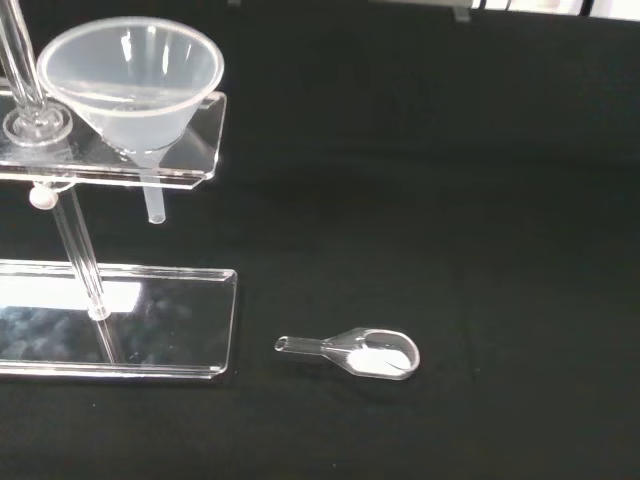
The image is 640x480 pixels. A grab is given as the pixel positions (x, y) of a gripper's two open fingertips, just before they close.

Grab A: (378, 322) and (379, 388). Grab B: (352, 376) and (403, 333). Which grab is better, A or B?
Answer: A

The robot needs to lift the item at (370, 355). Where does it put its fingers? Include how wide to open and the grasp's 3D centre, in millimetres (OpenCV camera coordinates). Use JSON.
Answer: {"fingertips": [[373, 327], [376, 380]], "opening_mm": 47, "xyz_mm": [40, 85, 463]}

